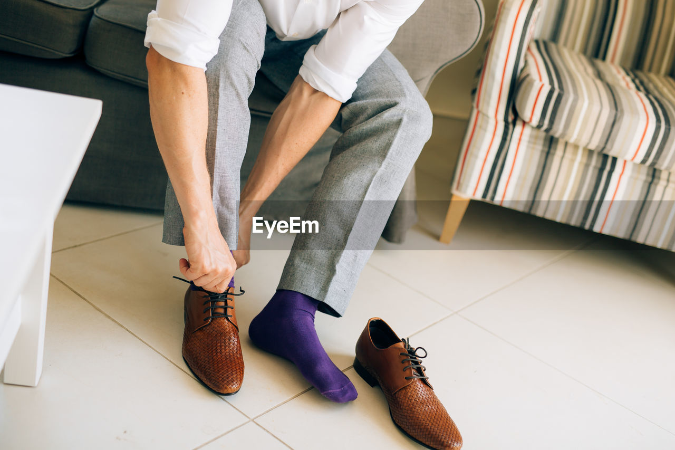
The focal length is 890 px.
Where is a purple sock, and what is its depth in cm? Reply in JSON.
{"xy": [299, 342], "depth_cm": 154.2}
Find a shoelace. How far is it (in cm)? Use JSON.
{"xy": [215, 300], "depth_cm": 156.3}
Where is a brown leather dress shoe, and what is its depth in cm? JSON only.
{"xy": [405, 386], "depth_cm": 152.2}
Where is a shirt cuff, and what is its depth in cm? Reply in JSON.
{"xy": [180, 42], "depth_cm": 139.6}
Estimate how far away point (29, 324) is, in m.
1.365
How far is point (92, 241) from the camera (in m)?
1.828
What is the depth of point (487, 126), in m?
2.068
